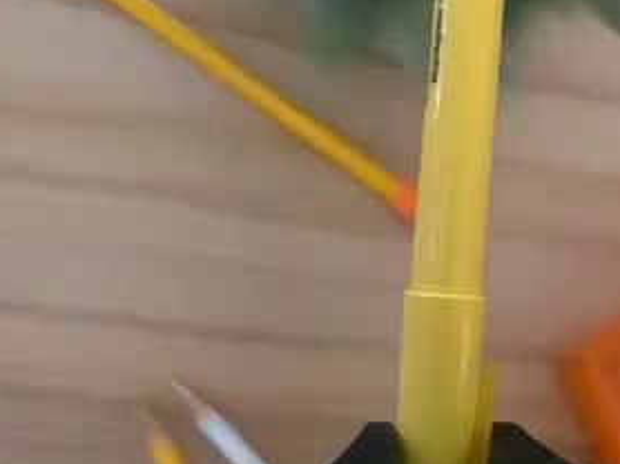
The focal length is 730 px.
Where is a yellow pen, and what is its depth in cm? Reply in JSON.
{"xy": [159, 445], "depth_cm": 22.4}
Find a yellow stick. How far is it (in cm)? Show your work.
Location: (442, 331)
Edges: (403, 311), (481, 316)
Apparent size = sqrt((481 - 403)^2 + (316 - 311)^2) = 78 px
Real size: about 1.1 cm
Distance from the camera = focal length * real size / apparent size = 730 * 1.1 / 78 = 10.3 cm
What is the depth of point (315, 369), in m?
0.233
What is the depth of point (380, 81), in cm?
23.6
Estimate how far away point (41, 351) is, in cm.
22.2
